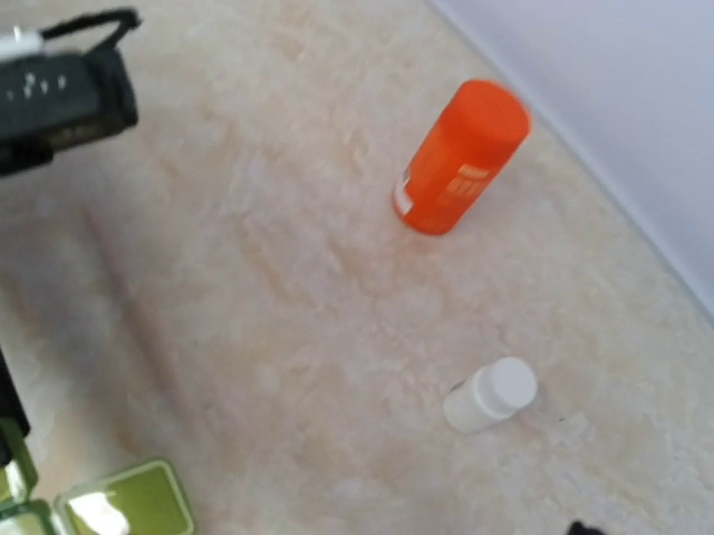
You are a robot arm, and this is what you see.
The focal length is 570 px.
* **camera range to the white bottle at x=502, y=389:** 299 mm.
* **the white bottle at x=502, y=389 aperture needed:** 30 mm.
